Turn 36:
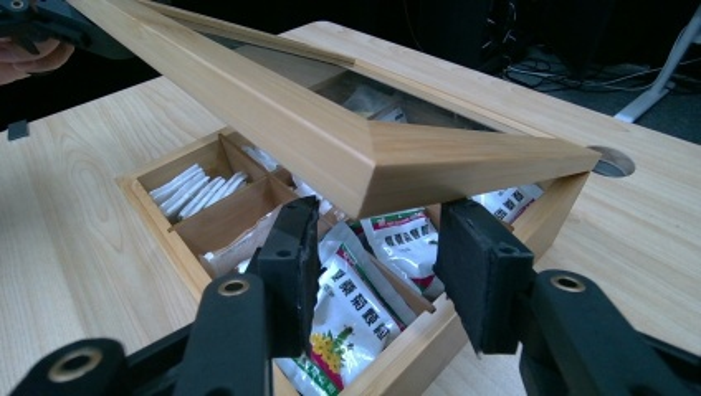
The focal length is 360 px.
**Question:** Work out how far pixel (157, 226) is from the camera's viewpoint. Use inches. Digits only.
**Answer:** 8.5

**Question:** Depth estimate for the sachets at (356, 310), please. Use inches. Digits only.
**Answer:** 7.0

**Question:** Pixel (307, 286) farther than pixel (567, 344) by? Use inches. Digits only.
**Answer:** 0.9

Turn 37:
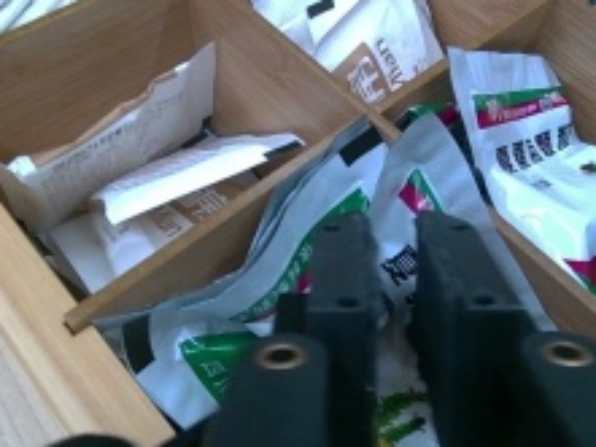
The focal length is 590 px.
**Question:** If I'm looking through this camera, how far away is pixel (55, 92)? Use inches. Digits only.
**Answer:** 6.0

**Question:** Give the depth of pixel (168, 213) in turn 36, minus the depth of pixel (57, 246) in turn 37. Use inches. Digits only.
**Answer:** 3.1

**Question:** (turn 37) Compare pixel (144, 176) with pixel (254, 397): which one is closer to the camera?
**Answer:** pixel (254, 397)

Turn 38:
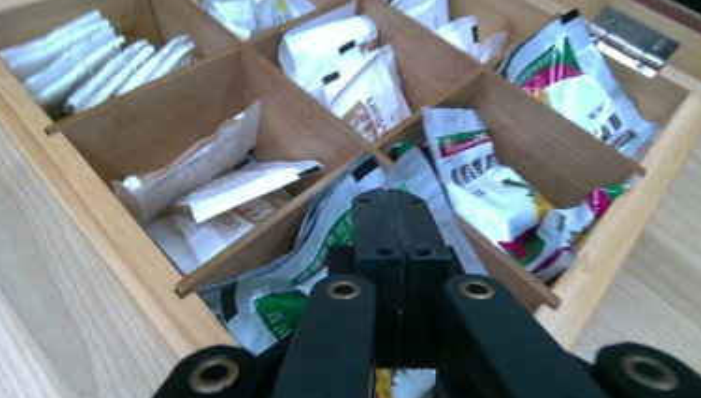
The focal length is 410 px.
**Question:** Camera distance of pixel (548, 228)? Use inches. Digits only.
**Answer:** 5.2

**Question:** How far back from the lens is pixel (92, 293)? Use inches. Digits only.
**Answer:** 6.7

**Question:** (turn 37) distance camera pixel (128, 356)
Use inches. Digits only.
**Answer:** 4.0

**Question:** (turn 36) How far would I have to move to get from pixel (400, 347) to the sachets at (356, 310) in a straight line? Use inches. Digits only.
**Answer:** 1.2

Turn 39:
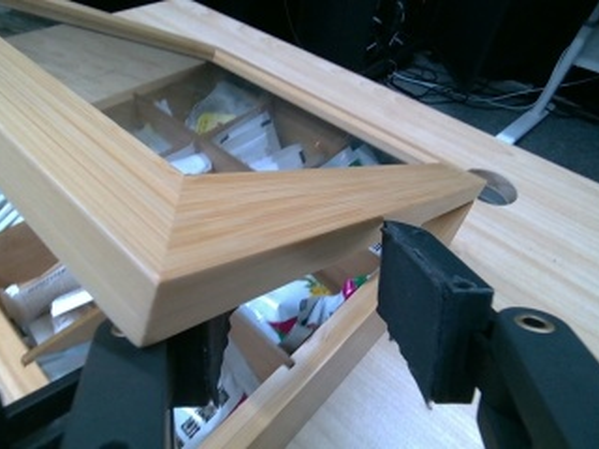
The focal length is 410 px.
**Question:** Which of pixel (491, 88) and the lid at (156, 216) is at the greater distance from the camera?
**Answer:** pixel (491, 88)

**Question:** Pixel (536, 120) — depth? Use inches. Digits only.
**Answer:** 68.9

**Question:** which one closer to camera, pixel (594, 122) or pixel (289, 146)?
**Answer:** pixel (289, 146)

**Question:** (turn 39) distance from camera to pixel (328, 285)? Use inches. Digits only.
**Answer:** 9.0

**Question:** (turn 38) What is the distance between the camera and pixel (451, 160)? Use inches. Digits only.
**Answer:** 5.6

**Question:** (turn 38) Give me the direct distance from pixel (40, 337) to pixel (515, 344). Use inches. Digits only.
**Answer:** 7.1

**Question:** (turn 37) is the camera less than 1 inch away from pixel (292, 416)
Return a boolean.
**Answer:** False

